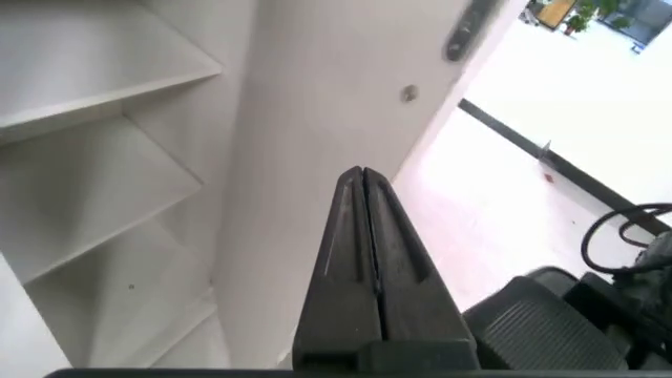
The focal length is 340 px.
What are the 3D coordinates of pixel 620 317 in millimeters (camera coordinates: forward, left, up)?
(261, -218, -96)

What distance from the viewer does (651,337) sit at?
10.05 inches

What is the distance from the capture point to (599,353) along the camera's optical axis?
0.232 meters

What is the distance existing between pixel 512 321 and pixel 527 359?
2.4cm

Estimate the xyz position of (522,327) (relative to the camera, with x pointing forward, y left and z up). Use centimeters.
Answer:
(23.2, -12.7, -9.1)

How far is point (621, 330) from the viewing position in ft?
0.853

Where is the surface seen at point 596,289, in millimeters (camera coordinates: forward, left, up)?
(276, -212, -78)

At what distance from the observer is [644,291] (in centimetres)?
26.6

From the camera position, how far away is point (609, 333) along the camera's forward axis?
0.851ft

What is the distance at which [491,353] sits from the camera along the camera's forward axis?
22.1 cm

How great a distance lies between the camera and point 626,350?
25.1 cm

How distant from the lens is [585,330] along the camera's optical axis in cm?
23.9

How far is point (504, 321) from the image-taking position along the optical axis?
9.20 inches
